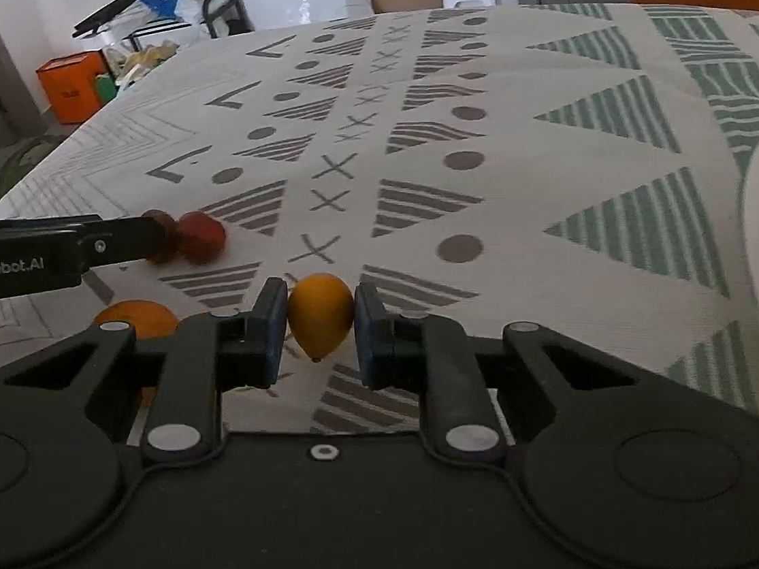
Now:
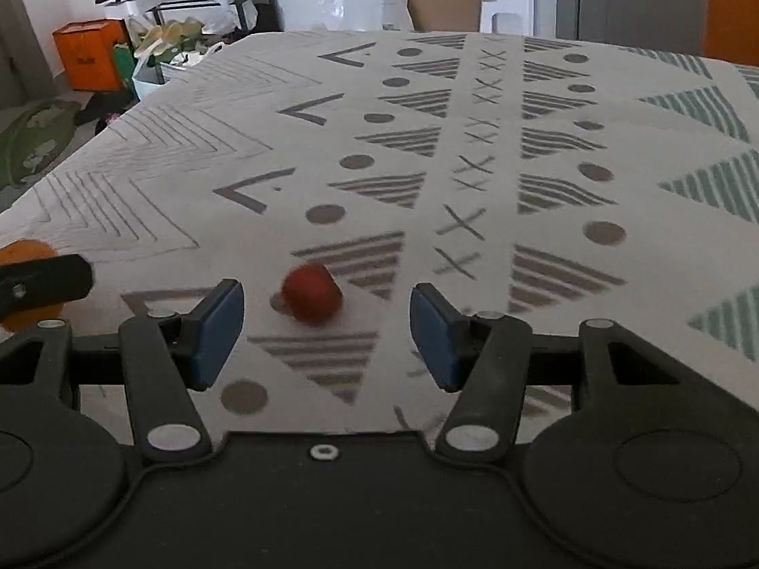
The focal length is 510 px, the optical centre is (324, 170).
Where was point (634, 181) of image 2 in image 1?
[507, 116]
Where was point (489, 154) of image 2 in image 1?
[373, 111]
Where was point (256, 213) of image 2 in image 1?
[175, 183]
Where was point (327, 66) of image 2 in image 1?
[252, 61]
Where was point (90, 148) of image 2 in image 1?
[54, 156]
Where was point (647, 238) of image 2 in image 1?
[511, 162]
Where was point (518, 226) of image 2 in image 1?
[384, 164]
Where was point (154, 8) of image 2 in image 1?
[129, 35]
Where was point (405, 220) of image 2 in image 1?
[290, 172]
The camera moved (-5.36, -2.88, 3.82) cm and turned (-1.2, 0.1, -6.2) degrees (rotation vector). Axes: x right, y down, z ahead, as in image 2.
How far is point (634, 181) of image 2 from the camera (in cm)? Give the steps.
In image 1: (507, 116)
Lens distortion: too large to triangulate
Depth by eye ≈ 21.7 cm
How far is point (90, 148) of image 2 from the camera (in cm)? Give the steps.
In image 1: (54, 156)
Lens distortion: too large to triangulate
Depth by eye ≈ 35.2 cm
